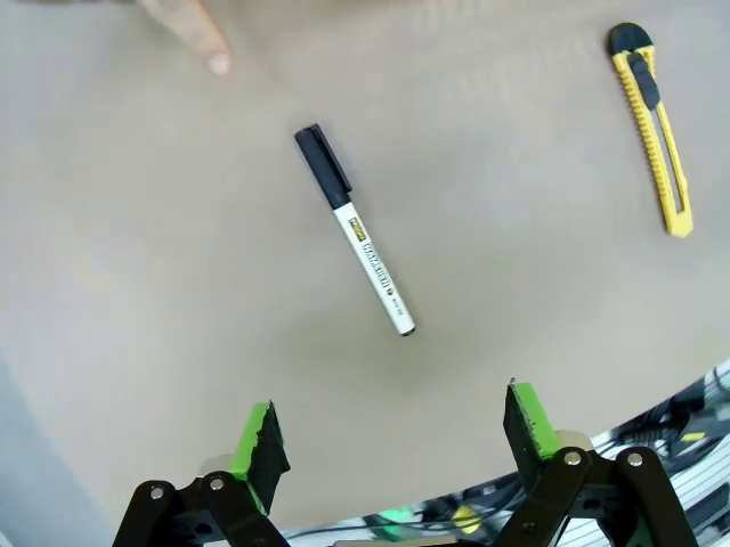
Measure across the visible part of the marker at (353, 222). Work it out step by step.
True size ≈ 13.8 cm
Edge pixels: (305, 129), (411, 333)
Size in the image = sqrt((411 - 305)^2 + (333 - 129)^2) = 230 px
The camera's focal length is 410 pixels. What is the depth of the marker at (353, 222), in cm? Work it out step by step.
Depth = focal length * true size / size in the image = 410 * 13.8 / 230 = 24.6 cm
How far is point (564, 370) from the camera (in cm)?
25.7
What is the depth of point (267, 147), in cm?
23.9
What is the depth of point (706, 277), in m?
0.232
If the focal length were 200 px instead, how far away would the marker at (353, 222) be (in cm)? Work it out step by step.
Depth = focal length * true size / size in the image = 200 * 13.8 / 230 = 12.0 cm
